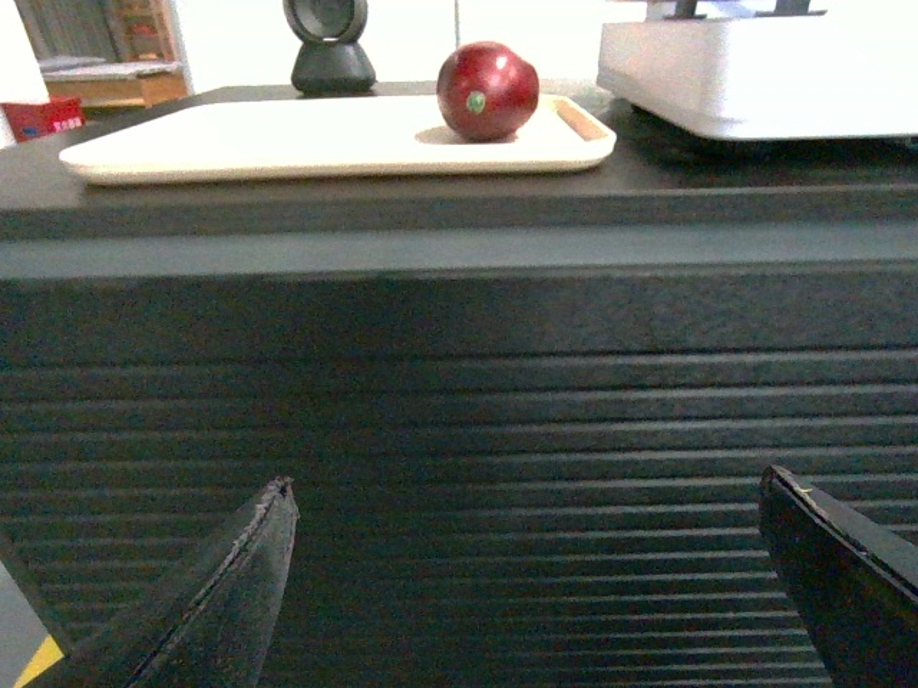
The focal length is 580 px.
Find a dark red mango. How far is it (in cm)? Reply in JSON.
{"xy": [488, 92], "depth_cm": 33.7}
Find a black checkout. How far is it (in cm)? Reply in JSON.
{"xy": [461, 215], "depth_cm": 28.1}
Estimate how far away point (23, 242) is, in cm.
28.8
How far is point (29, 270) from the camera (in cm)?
29.4
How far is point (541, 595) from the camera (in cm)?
39.8
